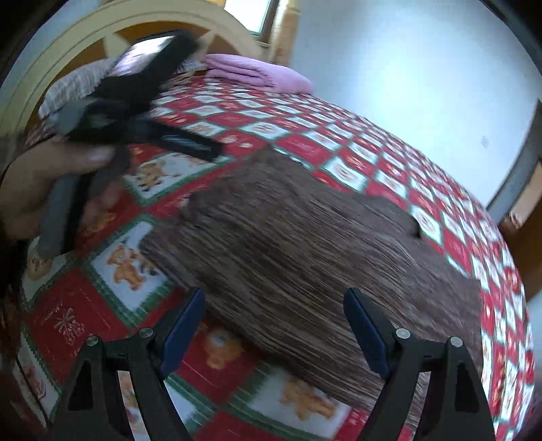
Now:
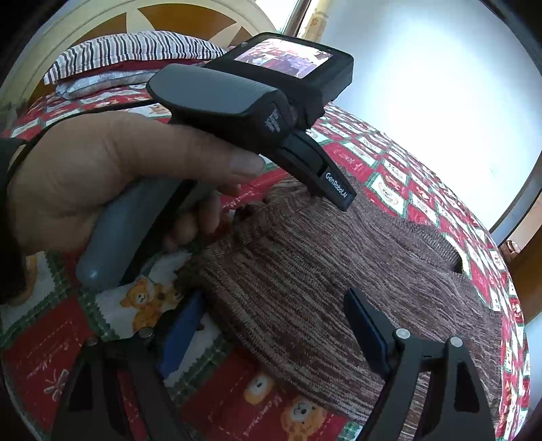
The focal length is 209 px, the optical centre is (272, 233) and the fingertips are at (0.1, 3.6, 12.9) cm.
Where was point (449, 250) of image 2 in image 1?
[406, 217]
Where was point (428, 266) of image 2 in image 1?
[370, 231]
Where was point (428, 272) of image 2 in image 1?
[367, 236]
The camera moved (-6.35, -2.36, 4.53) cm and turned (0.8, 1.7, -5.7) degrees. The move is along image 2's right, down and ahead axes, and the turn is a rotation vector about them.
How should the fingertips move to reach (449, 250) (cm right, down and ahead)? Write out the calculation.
In image 1: (406, 217)
Lens distortion: too large to triangulate
Estimated depth: about 21.6 cm
Right of the camera: about 25.3 cm
Down from the camera: about 2.5 cm
Offset = (right, down, depth) - fingertips = (25.3, 2.5, 21.6) - (0.1, 3.6, 12.9) = (25.2, -1.1, 8.7) cm
Would closing now pinch that exact spot? no
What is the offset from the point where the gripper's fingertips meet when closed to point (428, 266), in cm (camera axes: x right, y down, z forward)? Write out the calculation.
In image 1: (370, 231)
Lens distortion: too large to triangulate
Estimated depth: about 18.3 cm
Right of the camera: about 17.5 cm
Down from the camera: about 3.8 cm
Offset = (right, down, depth) - fingertips = (17.5, 3.8, 18.3) - (0.1, 3.6, 12.9) = (17.4, 0.2, 5.4) cm
Would closing now pinch that exact spot? no
